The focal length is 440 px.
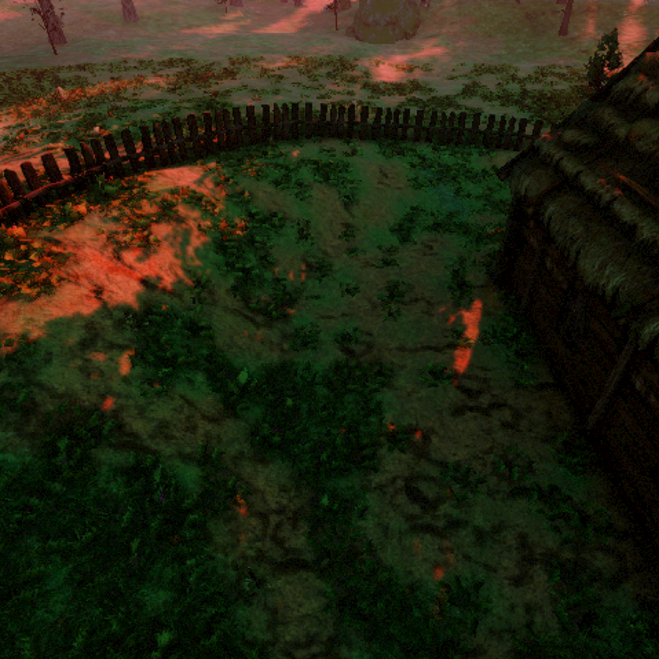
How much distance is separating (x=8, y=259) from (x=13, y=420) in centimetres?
390

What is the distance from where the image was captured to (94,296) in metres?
9.21

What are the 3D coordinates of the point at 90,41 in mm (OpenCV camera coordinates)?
(-20187, -24426, 39625)

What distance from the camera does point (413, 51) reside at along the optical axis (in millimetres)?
37864

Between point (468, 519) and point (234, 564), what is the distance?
3.99m

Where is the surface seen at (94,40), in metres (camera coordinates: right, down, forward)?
(-20.05, -24.81, 40.03)

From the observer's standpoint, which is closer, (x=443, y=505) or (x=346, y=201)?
(x=443, y=505)

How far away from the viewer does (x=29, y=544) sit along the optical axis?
5.88m

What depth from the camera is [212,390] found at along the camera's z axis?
931cm

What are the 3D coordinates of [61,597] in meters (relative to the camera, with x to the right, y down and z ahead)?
(-3.24, 3.28, 5.55)

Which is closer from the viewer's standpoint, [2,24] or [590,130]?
[590,130]

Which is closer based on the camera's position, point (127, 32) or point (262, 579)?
point (262, 579)

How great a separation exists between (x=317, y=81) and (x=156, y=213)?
22.3m

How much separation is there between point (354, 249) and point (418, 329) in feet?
14.7

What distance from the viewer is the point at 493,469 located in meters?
8.28

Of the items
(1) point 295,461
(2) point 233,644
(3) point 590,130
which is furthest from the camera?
(3) point 590,130

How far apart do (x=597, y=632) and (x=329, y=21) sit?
57.0 m

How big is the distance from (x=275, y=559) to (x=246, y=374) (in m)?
3.80

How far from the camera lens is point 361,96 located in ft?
87.4

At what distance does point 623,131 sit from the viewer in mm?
8721

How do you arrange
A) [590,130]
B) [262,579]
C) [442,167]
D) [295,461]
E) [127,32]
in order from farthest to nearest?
1. [127,32]
2. [442,167]
3. [590,130]
4. [295,461]
5. [262,579]

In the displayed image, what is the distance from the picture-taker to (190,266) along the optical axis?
11.4 meters

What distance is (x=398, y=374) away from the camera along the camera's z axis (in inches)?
410
